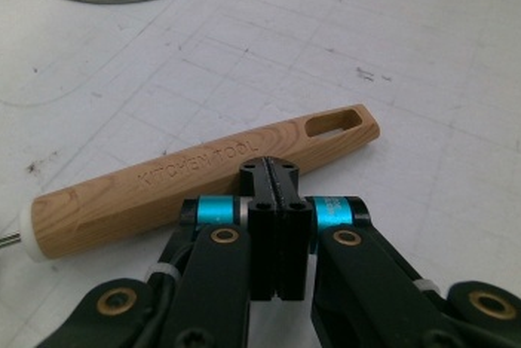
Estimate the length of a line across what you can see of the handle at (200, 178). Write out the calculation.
Actual size ≈ 12.3 cm
Edge pixels: (22, 236), (375, 122)
Size in pixels = √((375 − 22)² + (236 − 122)²) = 371 px
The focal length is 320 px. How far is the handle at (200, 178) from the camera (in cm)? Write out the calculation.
Distance from the camera = focal length × actual size ÷ size in pixels = 320 × 12.3 ÷ 371 = 10.6 cm
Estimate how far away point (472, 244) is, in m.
0.106
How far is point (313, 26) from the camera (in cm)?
16.6
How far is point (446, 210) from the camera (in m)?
0.112
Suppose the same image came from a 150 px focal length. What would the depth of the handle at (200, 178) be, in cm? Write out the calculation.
Distance from the camera = focal length × actual size ÷ size in pixels = 150 × 12.3 ÷ 371 = 5.0 cm
